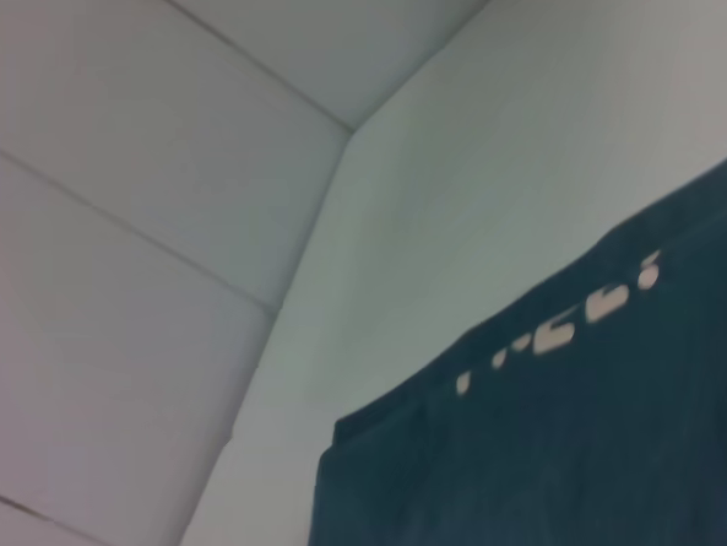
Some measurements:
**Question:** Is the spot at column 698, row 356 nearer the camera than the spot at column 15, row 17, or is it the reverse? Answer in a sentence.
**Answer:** Weighing the spot at column 698, row 356 against the spot at column 15, row 17 for camera distance, the nearer is the spot at column 698, row 356.

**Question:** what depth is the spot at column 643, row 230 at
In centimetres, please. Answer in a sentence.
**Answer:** Measured from the camera, the spot at column 643, row 230 is 46.8 cm away.

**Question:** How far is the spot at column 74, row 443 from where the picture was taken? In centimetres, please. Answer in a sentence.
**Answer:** The estimated depth of the spot at column 74, row 443 from the camera is 90.1 cm.

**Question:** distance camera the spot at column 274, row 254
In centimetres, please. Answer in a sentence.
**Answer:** In camera coordinates, the spot at column 274, row 254 has a depth of 115.5 cm.

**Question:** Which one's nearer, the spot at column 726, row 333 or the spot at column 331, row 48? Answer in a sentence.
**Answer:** Looking at the spot at column 726, row 333 and the spot at column 331, row 48, the camera sits closer to the spot at column 726, row 333.

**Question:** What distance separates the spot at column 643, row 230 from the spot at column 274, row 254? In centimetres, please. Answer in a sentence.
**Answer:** Going straight from the spot at column 643, row 230 to the spot at column 274, row 254 covers 75.5 cm.

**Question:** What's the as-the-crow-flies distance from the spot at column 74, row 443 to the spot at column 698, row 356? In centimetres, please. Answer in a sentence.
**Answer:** The estimated distance from the spot at column 698, row 356 to the spot at column 74, row 443 is 75.3 cm.

